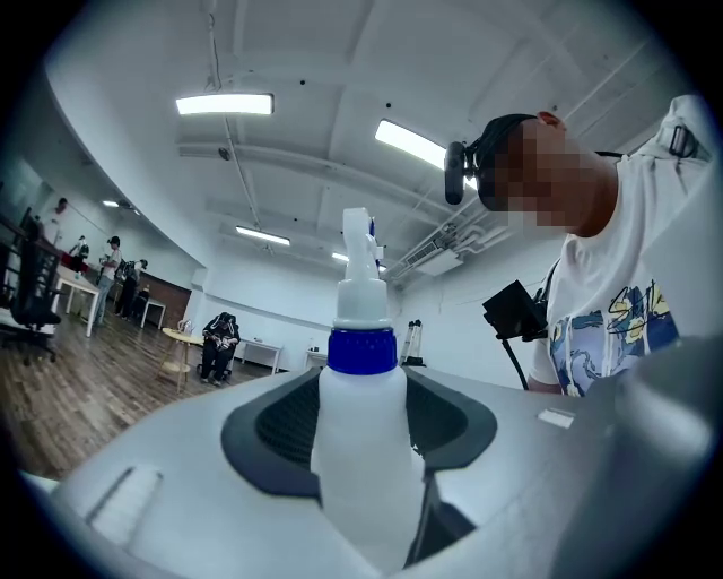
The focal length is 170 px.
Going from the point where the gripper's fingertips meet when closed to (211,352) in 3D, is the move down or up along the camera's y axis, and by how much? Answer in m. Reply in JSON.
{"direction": "down", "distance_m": 0.997}

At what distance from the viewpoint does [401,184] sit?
7.709ft

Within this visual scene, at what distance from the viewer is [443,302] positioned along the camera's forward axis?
337.5 centimetres

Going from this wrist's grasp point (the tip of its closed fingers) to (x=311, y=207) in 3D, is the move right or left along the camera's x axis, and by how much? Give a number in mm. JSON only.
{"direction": "left", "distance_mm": 960}

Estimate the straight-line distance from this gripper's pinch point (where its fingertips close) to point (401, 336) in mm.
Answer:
4763

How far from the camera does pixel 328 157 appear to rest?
2068 millimetres

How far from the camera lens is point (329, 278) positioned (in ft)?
15.16

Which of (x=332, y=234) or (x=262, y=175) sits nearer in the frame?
(x=262, y=175)

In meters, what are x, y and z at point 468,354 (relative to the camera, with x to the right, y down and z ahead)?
(1.780, 1.124, 2.433)

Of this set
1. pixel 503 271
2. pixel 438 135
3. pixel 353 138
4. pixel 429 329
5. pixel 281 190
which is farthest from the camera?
pixel 429 329

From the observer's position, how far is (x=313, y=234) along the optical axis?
3631 mm

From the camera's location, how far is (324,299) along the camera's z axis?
14.641 feet

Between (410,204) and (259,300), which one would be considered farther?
(259,300)

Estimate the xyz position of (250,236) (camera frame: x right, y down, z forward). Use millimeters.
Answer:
(-2844, -1284, 3868)

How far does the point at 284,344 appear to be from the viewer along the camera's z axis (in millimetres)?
3922

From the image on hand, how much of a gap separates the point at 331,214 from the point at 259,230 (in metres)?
1.70

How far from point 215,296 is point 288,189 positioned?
3329mm

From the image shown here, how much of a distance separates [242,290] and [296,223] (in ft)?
7.31

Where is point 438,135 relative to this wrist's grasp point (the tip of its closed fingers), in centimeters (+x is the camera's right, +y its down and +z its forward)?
(85.1, -171.5, 129.1)

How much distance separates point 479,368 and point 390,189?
3069mm

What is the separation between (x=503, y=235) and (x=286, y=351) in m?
4.88

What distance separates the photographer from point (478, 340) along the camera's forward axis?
7.626 feet

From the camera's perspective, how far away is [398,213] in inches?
111.75

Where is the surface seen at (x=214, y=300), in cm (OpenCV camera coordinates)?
(-378.8, 35.5, 361.4)

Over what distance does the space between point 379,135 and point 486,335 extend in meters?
2.90

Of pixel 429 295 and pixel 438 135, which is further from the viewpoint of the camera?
pixel 429 295

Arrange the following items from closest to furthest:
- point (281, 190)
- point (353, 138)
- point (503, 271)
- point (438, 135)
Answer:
point (438, 135)
point (353, 138)
point (503, 271)
point (281, 190)
